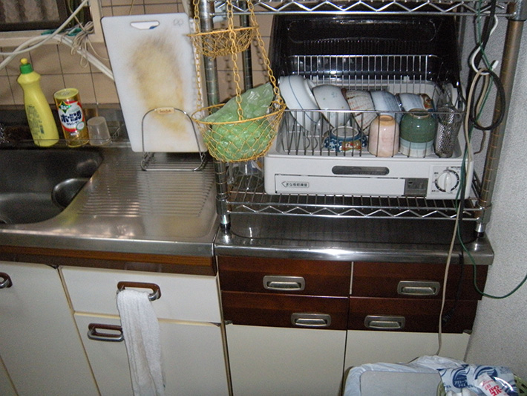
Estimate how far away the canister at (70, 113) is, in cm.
162.4
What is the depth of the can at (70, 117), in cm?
162.4
